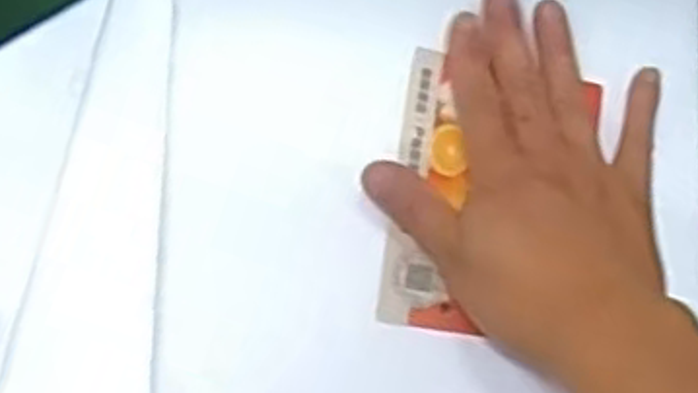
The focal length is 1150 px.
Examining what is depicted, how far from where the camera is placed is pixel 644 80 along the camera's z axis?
1.794 ft

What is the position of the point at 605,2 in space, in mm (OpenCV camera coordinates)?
(127, -96, 561)

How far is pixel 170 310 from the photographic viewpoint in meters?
0.511

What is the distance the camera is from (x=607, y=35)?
0.556m

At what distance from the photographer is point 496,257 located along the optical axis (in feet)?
1.599

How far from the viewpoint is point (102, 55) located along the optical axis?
56.1 cm

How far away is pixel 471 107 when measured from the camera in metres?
0.530

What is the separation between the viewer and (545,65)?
53.5 cm

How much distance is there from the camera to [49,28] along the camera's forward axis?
60.4 cm

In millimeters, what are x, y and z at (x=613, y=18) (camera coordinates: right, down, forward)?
(131, -88, 559)

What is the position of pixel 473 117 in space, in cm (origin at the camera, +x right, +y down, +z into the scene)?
(5.8, -3.6, 52.8)

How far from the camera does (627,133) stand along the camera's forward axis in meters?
0.540
